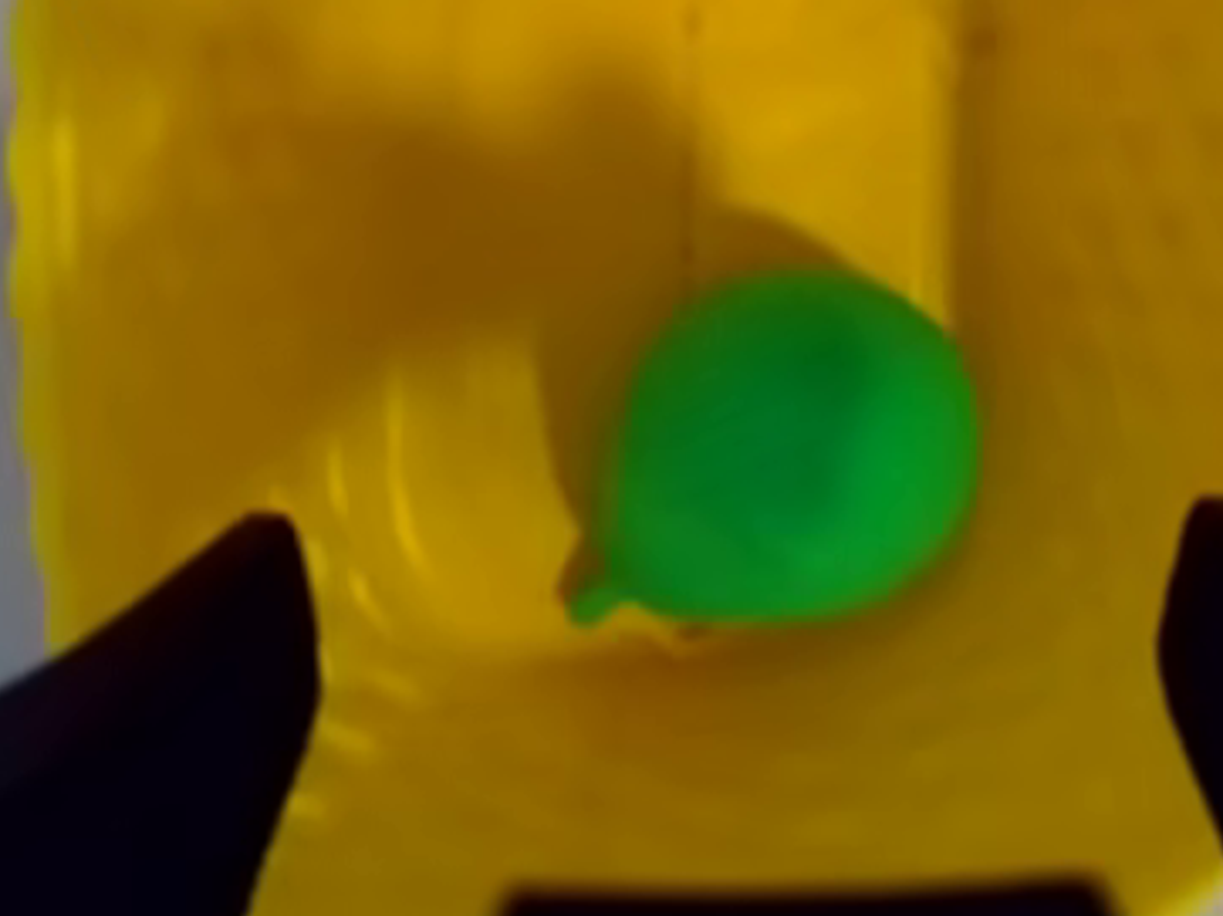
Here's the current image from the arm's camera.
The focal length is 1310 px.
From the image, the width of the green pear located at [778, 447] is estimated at 7.8 cm.
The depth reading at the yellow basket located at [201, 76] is 20.0 cm.
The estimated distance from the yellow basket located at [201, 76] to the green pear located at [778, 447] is 13.5 cm.
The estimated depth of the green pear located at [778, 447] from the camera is 26.7 cm.
